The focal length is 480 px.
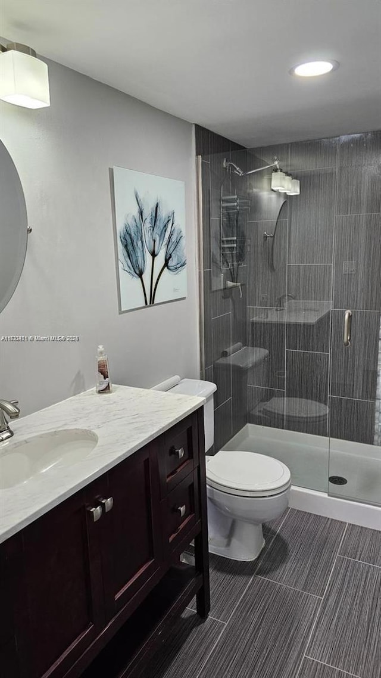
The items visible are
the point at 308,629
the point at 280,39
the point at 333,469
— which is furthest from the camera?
the point at 333,469

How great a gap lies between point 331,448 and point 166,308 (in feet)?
5.25

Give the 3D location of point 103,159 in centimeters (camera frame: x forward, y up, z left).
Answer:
(207, 78, 38)

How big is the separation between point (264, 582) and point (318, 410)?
4.65 ft

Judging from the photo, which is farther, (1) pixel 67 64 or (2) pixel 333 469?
(2) pixel 333 469

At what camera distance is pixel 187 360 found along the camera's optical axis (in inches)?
115

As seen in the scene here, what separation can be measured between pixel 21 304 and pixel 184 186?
53.1 inches

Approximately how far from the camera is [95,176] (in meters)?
2.04

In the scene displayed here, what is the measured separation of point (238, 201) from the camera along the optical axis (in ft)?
10.7

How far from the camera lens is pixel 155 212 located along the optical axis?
243 centimetres

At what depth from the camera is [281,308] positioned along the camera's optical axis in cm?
340

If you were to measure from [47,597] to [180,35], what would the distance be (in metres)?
1.75

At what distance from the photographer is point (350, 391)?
3234 mm

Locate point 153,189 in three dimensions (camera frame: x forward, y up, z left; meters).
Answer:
(2.40, 0.75, 0.18)

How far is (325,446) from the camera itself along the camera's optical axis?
11.1 ft

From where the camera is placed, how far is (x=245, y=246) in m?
3.37

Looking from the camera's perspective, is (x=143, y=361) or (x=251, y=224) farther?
(x=251, y=224)

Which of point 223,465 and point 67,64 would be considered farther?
point 223,465

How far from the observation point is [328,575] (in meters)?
2.31

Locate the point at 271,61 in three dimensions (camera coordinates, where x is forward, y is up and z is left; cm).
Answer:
(183, 107, -31)

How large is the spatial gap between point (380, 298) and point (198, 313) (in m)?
1.20

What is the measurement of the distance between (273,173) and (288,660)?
2753mm

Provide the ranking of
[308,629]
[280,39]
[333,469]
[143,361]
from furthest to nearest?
[333,469] > [143,361] > [308,629] > [280,39]
